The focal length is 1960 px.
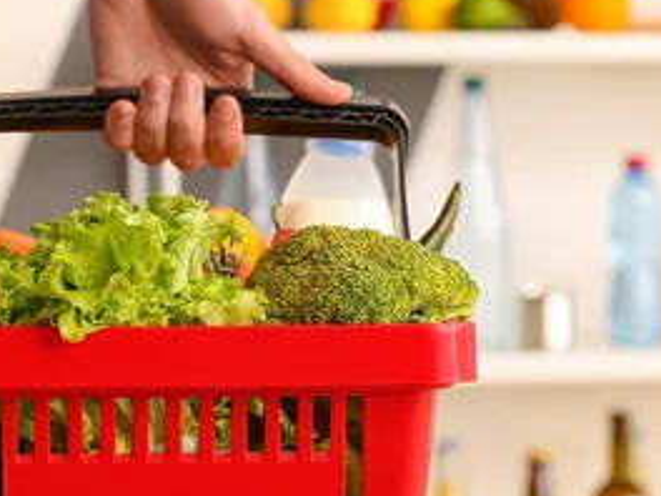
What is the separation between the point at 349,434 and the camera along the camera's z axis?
976mm

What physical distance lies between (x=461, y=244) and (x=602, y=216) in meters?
0.31

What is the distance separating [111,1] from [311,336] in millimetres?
340

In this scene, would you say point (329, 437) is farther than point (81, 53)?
No

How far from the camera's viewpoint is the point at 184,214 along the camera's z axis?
0.99 metres

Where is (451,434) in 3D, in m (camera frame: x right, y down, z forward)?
(0.18, 0.28, 2.96)

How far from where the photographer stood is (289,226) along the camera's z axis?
123 centimetres

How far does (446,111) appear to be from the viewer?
2.99m

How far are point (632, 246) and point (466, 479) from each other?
1.44 feet

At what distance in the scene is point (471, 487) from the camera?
3.01 meters

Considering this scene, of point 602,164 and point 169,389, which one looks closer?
point 169,389

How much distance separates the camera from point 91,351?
36.0 inches

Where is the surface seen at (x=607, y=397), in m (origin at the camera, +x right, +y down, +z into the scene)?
(0.43, 0.23, 3.02)

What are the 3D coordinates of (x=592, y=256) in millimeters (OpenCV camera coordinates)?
(404, 14, 3025)

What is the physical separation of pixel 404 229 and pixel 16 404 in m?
0.24

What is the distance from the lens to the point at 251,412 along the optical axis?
0.96 metres

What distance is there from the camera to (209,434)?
94 centimetres

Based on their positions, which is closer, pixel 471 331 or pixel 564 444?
pixel 471 331

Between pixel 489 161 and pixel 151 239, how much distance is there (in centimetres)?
196

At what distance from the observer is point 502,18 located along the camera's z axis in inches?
107

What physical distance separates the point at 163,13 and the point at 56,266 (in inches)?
11.5
